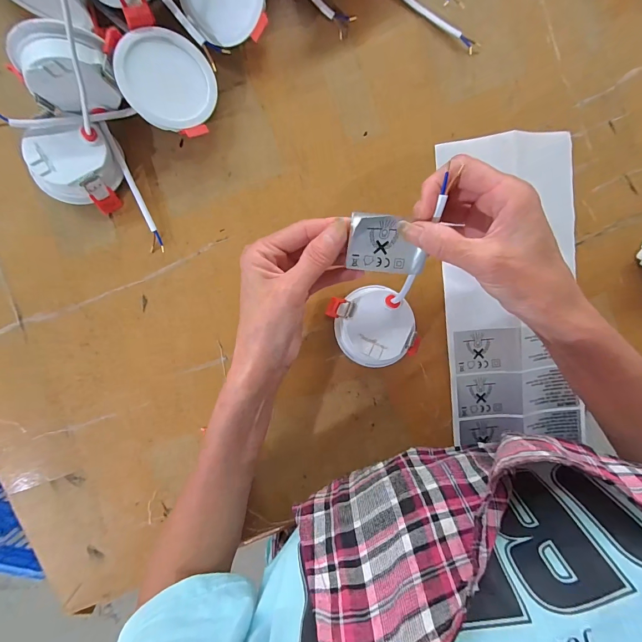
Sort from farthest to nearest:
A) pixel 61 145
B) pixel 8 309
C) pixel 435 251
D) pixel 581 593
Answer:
pixel 8 309, pixel 61 145, pixel 435 251, pixel 581 593

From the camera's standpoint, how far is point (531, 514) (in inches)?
7.69

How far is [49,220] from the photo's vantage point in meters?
0.31

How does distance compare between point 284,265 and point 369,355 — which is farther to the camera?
point 369,355

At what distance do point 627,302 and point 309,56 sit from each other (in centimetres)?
37.1

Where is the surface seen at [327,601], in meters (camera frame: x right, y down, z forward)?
(0.003, 0.137, 0.169)

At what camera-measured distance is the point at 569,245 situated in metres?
0.32

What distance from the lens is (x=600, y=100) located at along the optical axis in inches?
12.25

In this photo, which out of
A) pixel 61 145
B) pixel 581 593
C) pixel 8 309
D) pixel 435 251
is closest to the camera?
pixel 581 593

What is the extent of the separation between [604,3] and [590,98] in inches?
3.22

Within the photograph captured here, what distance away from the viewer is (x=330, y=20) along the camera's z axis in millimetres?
297

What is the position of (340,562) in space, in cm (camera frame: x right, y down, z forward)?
(1.1, 13.0, 18.6)

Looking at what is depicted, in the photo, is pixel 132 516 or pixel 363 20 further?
pixel 132 516

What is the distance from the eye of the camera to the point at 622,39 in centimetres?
30.9

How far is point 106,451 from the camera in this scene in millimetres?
326

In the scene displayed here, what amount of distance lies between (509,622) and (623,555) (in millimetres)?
62

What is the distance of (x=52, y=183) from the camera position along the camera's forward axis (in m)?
0.28

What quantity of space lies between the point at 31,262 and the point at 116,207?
3.61 inches

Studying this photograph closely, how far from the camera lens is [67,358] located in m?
0.32

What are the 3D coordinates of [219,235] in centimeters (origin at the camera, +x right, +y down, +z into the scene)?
(-9.2, -7.8, 31.4)

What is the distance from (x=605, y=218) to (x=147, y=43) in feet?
1.36

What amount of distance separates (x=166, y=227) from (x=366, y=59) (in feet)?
0.75
